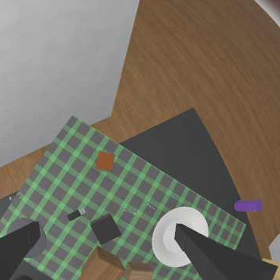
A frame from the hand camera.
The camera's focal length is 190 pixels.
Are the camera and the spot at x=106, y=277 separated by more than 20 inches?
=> No
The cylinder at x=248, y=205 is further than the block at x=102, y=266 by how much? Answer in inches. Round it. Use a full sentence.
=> The extra depth of the cylinder at x=248, y=205 over the block at x=102, y=266 is 6 inches.
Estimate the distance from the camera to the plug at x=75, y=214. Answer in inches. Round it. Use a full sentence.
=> The range from the camera to the plug at x=75, y=214 is 15 inches.
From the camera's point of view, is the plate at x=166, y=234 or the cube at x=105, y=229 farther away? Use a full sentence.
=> Looking at the cube at x=105, y=229 and the plate at x=166, y=234, the one further back is the plate.
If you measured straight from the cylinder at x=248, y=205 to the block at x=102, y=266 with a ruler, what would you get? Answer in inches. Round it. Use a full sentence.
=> The real-world distance between the cylinder at x=248, y=205 and the block at x=102, y=266 is approximately 15 inches.
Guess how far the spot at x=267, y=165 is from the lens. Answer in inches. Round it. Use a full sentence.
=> Seen from the camera, the spot at x=267, y=165 lies at a depth of 64 inches.
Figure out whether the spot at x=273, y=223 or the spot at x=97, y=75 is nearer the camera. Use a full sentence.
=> Looking at the spot at x=97, y=75 and the spot at x=273, y=223, the camera sits closer to the spot at x=97, y=75.
